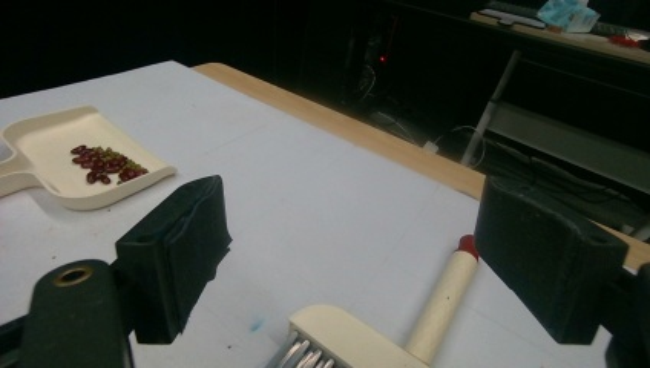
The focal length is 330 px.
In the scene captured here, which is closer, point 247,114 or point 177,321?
point 177,321

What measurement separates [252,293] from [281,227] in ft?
0.245

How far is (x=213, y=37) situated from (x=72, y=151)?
127.6cm

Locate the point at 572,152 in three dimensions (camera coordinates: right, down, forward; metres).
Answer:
(1.072, -0.134, 1.429)

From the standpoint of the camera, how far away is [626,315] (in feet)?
0.204

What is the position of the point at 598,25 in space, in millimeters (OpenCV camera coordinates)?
(954, -551, 1152)

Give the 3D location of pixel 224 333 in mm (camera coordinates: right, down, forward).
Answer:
(-70, 105, 231)

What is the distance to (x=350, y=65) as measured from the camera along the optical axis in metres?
1.733

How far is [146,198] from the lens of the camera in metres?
0.324

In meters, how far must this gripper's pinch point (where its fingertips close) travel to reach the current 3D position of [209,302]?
0.185

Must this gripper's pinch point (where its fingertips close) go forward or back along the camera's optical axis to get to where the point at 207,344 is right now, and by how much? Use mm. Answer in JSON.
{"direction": "forward", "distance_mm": 112}

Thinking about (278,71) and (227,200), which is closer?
(227,200)

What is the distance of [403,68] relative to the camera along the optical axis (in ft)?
6.140

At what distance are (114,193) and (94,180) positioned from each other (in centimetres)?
4.5

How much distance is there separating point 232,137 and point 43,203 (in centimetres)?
20.3

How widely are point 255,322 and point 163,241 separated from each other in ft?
0.650

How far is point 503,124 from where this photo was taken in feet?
4.963

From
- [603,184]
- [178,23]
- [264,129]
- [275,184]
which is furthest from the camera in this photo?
[603,184]

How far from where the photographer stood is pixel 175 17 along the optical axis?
126.2 centimetres

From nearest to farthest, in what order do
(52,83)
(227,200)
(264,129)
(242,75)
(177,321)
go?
(177,321), (227,200), (264,129), (242,75), (52,83)

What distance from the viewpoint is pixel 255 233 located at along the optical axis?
0.307 meters

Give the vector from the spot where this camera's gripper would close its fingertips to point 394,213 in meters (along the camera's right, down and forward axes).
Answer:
(0.066, 0.025, 0.241)

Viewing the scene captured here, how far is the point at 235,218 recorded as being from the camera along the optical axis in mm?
319

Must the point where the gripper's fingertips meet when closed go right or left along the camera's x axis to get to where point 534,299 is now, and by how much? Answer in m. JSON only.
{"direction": "right", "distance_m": 0.040}

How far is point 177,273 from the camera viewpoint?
0.068m

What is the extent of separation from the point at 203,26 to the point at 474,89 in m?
1.239

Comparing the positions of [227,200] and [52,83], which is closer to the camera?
[227,200]
